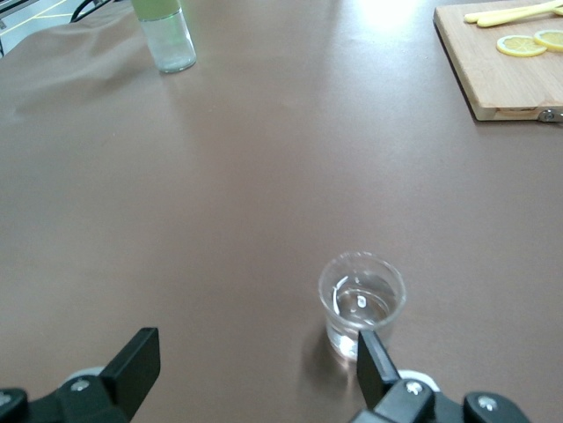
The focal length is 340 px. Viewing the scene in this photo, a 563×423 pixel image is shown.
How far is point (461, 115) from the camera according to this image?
38.9cm

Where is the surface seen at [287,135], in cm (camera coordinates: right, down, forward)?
(0.4, -9.3, 40.7)

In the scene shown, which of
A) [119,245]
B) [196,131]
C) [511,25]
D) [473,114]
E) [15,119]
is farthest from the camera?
[15,119]

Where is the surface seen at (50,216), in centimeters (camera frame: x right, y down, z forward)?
(-24.9, 0.4, 36.1)

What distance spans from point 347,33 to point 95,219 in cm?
50.8

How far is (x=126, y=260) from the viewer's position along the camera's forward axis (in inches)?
12.04

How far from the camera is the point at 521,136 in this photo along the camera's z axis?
352 mm

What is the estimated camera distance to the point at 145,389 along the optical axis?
135mm

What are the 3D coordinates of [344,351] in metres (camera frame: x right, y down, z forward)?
(0.040, 0.091, 0.223)

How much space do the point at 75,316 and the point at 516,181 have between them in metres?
0.400

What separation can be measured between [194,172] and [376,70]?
305 millimetres

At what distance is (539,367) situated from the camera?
0.206m

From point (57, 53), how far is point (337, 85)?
2.045ft

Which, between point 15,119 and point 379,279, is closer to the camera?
point 379,279

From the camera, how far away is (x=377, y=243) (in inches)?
11.17

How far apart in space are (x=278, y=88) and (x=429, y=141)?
0.230 m

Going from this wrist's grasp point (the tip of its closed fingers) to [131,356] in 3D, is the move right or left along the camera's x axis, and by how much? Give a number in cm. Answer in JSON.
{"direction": "left", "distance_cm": 4.5}

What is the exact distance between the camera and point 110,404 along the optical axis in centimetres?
9.5

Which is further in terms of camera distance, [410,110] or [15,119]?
[15,119]

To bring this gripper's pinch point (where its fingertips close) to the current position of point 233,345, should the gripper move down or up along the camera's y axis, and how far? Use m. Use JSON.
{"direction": "down", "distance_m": 0.034}

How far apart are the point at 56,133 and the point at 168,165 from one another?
8.59 inches

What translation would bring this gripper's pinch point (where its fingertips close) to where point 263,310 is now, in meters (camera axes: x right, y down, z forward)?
(-0.004, 0.013, 0.091)

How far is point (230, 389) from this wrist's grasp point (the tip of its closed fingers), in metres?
0.081

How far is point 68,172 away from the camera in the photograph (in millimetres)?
414

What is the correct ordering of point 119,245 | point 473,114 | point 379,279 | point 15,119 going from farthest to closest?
point 15,119 → point 473,114 → point 119,245 → point 379,279

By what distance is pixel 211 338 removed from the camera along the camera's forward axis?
0.245 meters

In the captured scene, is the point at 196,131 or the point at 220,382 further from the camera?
the point at 196,131
